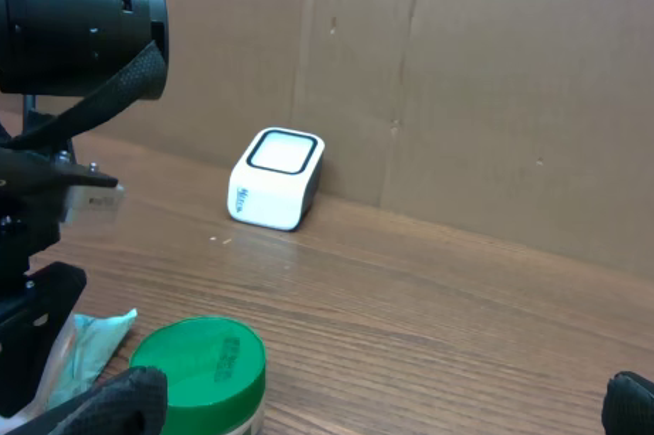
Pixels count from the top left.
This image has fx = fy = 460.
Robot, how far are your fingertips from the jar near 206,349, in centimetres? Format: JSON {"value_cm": 17.6}
